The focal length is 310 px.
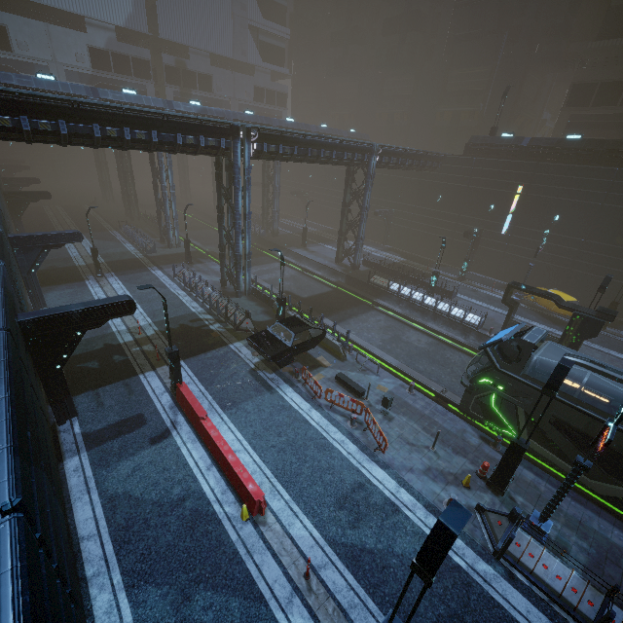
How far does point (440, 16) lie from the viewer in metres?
46.2

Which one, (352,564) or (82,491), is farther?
(82,491)

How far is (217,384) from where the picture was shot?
15.8 meters

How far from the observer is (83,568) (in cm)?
870

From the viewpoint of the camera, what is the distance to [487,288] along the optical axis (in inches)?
1266

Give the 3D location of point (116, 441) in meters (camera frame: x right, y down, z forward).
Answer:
(-7.75, 5.16, 12.38)

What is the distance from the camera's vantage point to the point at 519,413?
1356 cm

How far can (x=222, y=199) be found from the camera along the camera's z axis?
23500mm

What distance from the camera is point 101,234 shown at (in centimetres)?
3744

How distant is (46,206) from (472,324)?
6055 centimetres

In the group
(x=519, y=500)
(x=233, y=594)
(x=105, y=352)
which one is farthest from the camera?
(x=105, y=352)

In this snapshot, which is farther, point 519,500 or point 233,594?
point 519,500

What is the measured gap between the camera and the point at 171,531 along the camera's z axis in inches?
381

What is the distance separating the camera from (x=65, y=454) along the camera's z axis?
38.4ft

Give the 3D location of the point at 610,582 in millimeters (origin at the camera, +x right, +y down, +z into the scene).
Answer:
(9129, 8268, 9500)

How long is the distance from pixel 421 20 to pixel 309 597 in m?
65.8

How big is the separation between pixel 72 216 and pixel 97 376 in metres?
39.9

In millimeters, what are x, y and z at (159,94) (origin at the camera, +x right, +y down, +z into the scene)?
(-25278, -35939, 51688)

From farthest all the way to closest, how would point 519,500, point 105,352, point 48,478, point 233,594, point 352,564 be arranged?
point 105,352 > point 519,500 > point 352,564 > point 233,594 > point 48,478

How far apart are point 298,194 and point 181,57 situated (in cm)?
2912

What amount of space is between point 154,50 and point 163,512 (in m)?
65.6

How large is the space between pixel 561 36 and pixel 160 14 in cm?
5467

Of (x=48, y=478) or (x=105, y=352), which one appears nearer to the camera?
(x=48, y=478)
